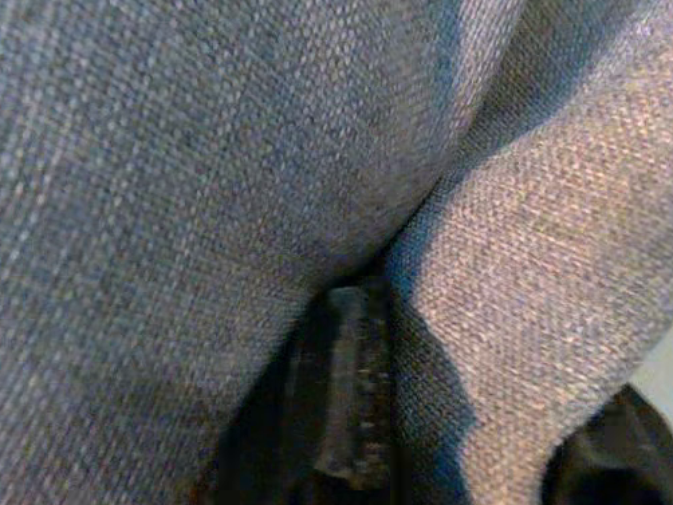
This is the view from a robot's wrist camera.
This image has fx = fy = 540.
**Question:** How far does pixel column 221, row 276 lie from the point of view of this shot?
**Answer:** 2.5 inches

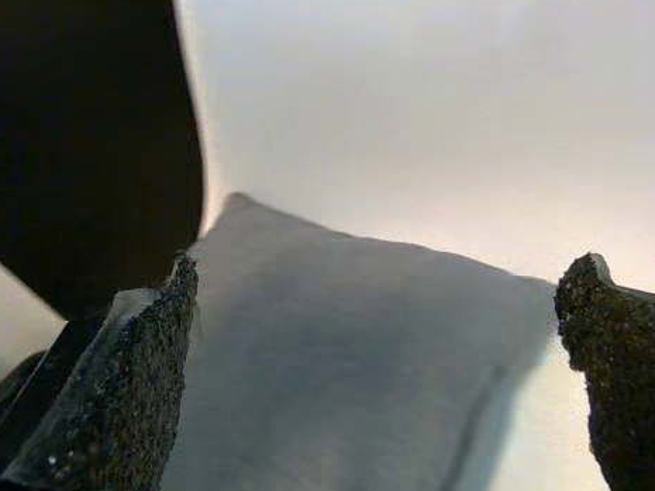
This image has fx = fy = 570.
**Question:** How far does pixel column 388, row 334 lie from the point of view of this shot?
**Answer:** 13.8 inches

